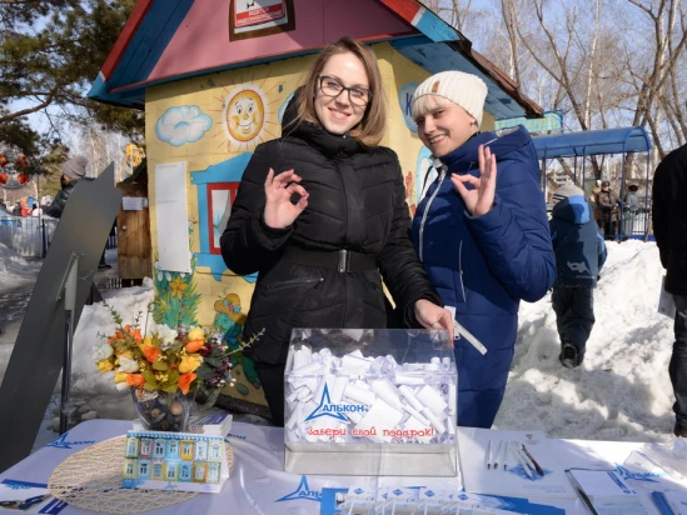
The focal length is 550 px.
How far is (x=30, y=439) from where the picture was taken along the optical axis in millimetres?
2674

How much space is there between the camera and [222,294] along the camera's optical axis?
4.75m

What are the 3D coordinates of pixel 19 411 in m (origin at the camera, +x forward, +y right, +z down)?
(2.51, -1.44, 0.69)

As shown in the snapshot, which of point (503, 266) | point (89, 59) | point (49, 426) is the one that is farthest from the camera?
point (89, 59)

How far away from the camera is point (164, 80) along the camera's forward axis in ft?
16.1

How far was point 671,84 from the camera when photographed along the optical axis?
76.4ft

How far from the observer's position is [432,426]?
136cm

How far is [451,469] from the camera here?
4.55 feet

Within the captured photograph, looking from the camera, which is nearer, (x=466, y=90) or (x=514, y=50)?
(x=466, y=90)

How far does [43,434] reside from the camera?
4.26m

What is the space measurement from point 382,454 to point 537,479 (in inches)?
16.3

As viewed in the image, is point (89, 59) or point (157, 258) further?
point (89, 59)

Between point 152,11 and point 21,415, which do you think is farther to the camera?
point 152,11

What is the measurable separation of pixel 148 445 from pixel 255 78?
11.6 feet

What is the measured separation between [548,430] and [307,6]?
3.58 metres

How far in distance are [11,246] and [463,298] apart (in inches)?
759

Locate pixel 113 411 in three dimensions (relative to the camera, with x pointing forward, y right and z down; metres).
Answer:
(4.77, -1.95, 1.31)

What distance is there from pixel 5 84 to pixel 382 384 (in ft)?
44.3

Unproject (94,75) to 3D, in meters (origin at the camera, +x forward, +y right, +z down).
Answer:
(11.82, -5.23, -3.83)

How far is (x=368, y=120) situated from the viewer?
2049 mm

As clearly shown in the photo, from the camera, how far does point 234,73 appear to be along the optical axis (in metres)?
4.54

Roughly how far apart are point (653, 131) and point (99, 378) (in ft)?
74.6

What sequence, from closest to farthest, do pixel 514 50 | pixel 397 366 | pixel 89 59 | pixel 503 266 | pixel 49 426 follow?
pixel 397 366 → pixel 503 266 → pixel 49 426 → pixel 89 59 → pixel 514 50
